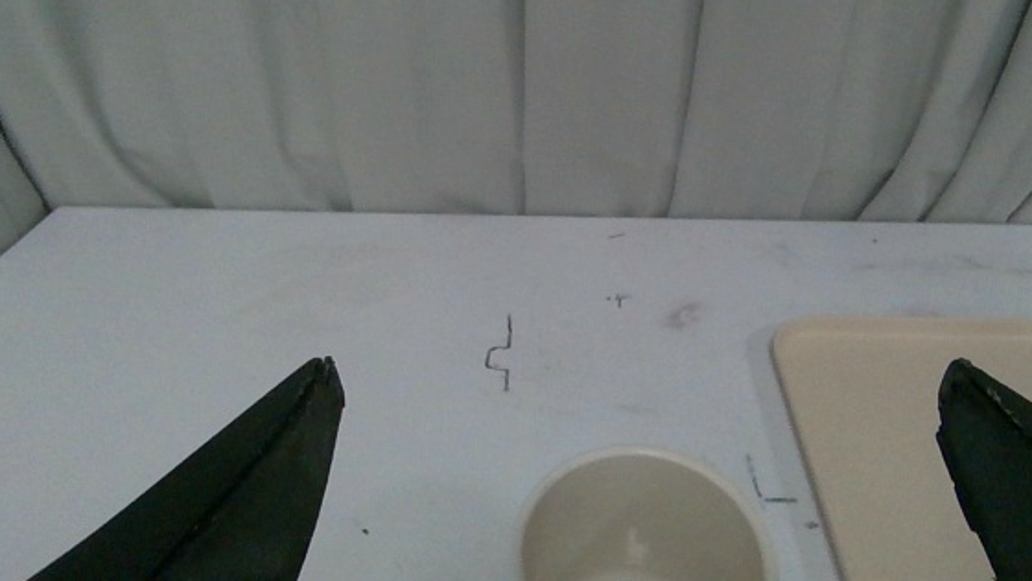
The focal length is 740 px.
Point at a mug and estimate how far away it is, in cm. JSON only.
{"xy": [647, 559], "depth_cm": 33.5}
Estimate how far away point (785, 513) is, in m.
0.372
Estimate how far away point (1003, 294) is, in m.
0.532
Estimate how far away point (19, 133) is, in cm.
56.9
